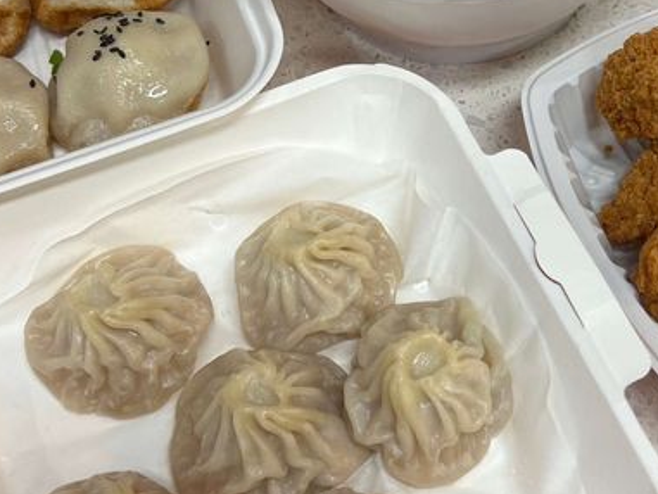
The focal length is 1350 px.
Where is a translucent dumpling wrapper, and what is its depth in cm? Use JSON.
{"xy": [261, 434], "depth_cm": 40.4}
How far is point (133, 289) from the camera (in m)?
0.42
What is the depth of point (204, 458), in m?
0.40
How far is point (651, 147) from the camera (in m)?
0.44
